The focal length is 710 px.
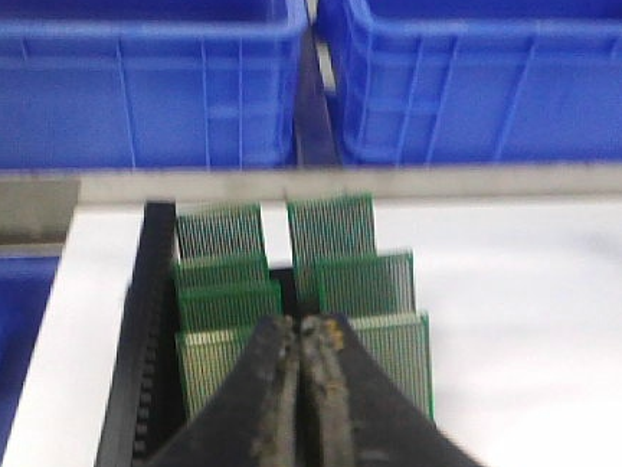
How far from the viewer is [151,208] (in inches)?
18.67

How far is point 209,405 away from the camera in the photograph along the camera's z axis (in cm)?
8.4

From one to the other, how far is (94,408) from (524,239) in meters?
0.38

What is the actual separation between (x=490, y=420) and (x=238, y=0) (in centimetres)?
56.1

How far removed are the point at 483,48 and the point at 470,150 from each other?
109mm

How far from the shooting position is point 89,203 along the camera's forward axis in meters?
0.62

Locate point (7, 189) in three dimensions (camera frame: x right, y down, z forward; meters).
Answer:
(-0.259, -0.038, 0.604)

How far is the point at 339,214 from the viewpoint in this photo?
0.49 metres

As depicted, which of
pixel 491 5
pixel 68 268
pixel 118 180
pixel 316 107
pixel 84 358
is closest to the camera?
pixel 84 358

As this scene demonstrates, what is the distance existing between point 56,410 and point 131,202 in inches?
8.67

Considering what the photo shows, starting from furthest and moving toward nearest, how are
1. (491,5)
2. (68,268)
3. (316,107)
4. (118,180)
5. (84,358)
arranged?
(491,5) → (316,107) → (118,180) → (68,268) → (84,358)

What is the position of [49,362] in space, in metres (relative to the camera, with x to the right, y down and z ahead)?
(-0.178, 0.087, 0.485)

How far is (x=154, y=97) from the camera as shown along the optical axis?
56.2 centimetres

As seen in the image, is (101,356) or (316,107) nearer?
(101,356)

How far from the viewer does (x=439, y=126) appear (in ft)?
2.02

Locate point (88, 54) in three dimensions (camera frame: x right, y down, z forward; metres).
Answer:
(-0.166, -0.134, 0.525)

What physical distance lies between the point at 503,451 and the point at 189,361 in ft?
0.69

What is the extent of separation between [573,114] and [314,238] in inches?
11.16

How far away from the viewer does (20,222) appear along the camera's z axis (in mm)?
632

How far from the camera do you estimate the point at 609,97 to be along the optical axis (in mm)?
612

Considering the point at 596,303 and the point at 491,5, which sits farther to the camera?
the point at 491,5

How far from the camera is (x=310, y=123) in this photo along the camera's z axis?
0.68 m

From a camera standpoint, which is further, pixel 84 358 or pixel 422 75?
pixel 422 75
